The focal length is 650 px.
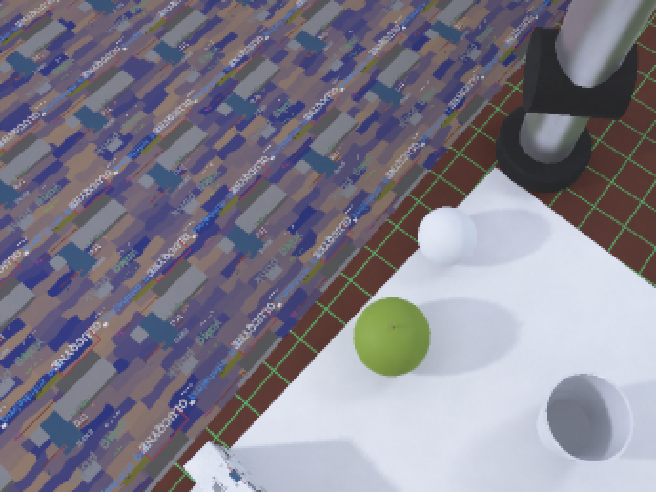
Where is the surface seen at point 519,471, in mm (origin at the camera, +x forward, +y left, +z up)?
(658, -195, -229)

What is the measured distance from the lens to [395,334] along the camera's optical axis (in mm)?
644

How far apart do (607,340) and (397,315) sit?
246mm

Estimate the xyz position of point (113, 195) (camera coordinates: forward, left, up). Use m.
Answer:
(1.764, 0.554, 0.135)

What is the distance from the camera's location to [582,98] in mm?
605

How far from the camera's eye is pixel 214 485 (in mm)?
600

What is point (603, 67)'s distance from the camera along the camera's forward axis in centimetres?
56.5

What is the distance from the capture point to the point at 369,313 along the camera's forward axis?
2.178 ft

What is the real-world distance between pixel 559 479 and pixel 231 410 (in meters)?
0.343

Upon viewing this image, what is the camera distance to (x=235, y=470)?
60.9 centimetres

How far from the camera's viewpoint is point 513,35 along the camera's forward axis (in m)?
1.878

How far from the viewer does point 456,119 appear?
178.3 cm

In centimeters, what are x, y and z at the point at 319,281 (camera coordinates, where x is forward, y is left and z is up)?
(163.7, 1.8, -8.7)

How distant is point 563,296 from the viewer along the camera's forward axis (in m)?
0.720
